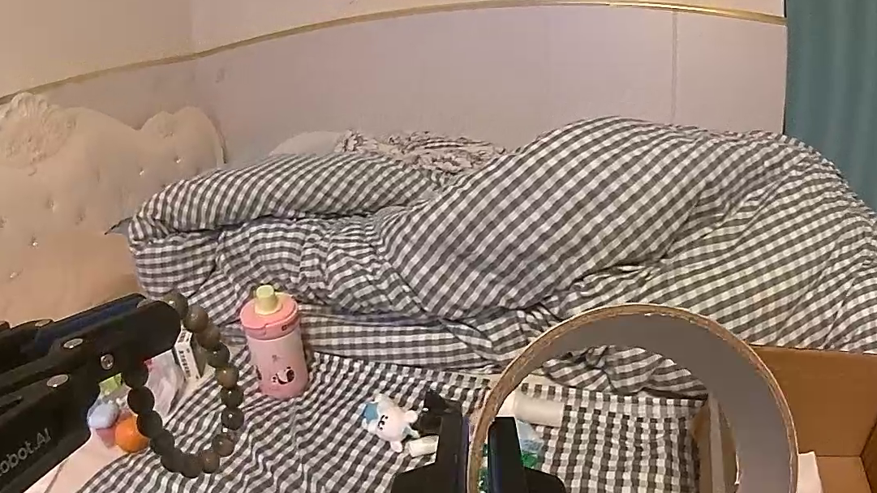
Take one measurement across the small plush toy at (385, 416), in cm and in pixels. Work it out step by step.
Actual size ≈ 7.0 cm
Edge pixels: (368, 402), (413, 438)
Apparent size = √((413 - 368)² + (438 - 402)²) = 58 px
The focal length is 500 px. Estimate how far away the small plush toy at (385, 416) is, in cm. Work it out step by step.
Distance from the camera = focal length · actual size / apparent size = 500 · 7.0 / 58 = 60.3 cm
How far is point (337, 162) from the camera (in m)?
0.819
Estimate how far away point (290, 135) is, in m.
1.643
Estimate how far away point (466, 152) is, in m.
0.998
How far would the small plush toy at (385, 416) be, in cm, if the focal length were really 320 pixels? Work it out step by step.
Distance from the camera = focal length · actual size / apparent size = 320 · 7.0 / 58 = 38.6 cm
